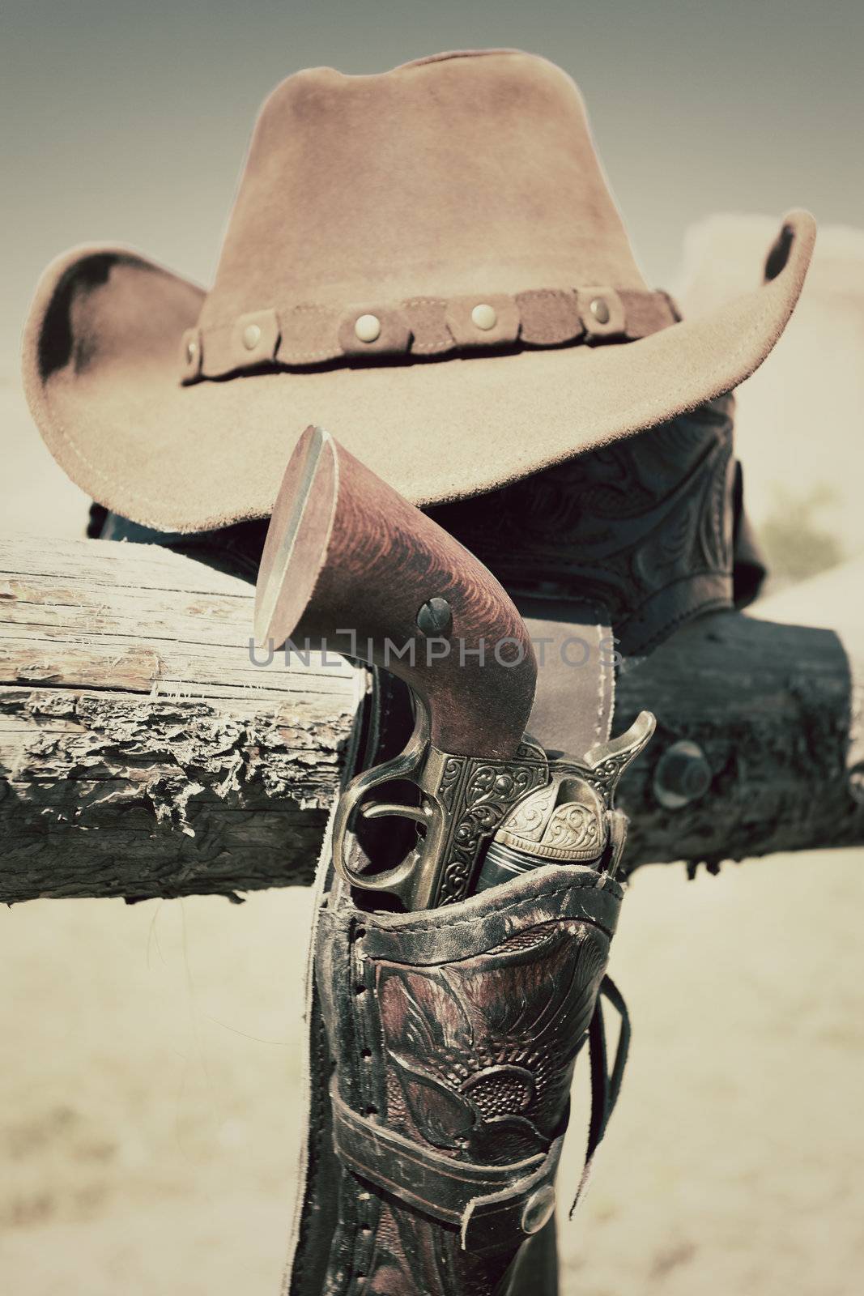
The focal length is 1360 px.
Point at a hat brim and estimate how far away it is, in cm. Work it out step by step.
Position in the image: (360, 406)
Endpoints: (30, 406), (762, 360)
Size in the image = √((762 - 30)² + (406 - 360)²) = 733 px
Real size ≈ 29.0 cm
Distance from the camera = focal length · real size / size in the image = 1360 · 29.0 / 733 = 53.8 cm
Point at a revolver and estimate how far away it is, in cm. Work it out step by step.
Position in the image: (449, 679)
Endpoints: (294, 450), (535, 866)
Size in the image = √((535 - 294)² + (866 - 450)²) = 481 px
Real size ≈ 15.5 cm
Distance from the camera = focal length · real size / size in the image = 1360 · 15.5 / 481 = 43.8 cm
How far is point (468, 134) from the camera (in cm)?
58.4
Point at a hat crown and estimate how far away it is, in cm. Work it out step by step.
Position in the image: (419, 187)
Endpoints: (232, 214), (597, 168)
Size in the image = √((597 - 232)² + (214 - 168)²) = 368 px
Real size ≈ 15.9 cm
Distance from the camera = focal length · real size / size in the image = 1360 · 15.9 / 368 = 58.8 cm
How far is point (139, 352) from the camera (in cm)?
65.3
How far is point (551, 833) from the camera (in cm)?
45.0
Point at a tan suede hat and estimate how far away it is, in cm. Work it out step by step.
Position in the image: (386, 304)
Endpoints: (30, 388), (801, 213)
Size in the image = √((801 - 30)² + (388 - 213)²) = 791 px
Real size ≈ 33.2 cm
Distance from the camera = focal length · real size / size in the image = 1360 · 33.2 / 791 = 57.1 cm
